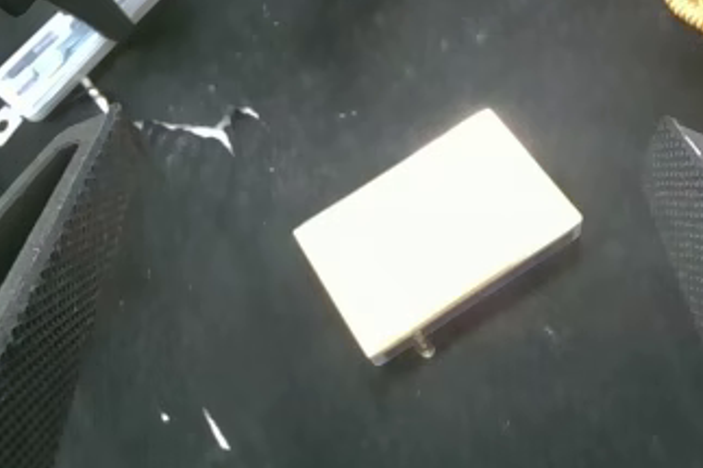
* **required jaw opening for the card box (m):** 0.064
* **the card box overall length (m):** 0.096
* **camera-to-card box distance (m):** 0.277
